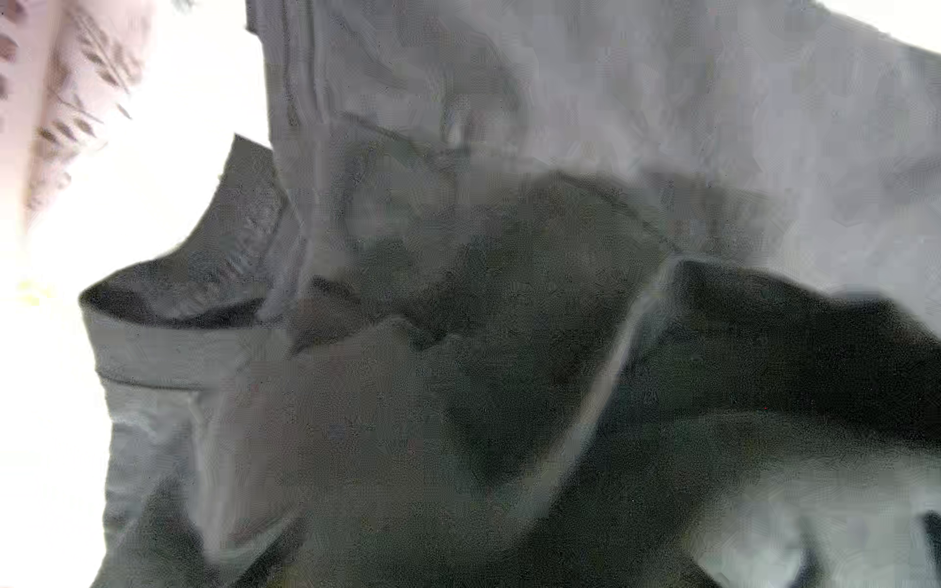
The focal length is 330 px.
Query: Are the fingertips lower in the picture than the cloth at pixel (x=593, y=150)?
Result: yes
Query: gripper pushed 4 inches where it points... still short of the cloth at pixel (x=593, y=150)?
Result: no
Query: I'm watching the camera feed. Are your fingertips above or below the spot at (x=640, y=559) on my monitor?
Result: above
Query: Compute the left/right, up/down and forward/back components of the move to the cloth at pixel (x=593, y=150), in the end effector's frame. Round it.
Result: 0.04 meters to the right, then 0.08 meters up, then 0.06 meters forward
